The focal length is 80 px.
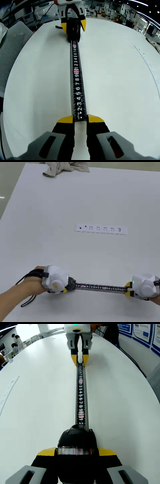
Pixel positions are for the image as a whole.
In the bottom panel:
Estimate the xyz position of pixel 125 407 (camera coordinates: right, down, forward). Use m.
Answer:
(0.111, 0.008, 0.178)

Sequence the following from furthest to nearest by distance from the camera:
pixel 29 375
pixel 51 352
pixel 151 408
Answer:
1. pixel 51 352
2. pixel 29 375
3. pixel 151 408

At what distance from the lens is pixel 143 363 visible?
4.118 feet

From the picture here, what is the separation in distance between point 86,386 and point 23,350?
4.204 feet

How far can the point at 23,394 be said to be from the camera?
237 mm

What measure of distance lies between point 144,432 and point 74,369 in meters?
0.292

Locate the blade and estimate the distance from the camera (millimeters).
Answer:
(80,397), 193 millimeters

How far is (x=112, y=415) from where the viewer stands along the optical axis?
17.1 centimetres

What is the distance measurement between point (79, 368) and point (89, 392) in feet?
0.332

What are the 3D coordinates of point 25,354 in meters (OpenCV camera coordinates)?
(-0.537, -0.499, 0.571)

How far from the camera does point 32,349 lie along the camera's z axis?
64.5cm

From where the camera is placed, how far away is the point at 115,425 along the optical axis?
15.9 centimetres

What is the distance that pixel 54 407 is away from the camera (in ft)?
0.638

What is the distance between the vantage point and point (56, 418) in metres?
0.179

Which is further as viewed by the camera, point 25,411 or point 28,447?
point 25,411

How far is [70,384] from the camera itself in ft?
0.768

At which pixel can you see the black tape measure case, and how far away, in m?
(77,454), 0.066 m

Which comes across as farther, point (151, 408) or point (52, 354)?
point (52, 354)

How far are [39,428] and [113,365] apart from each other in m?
0.332
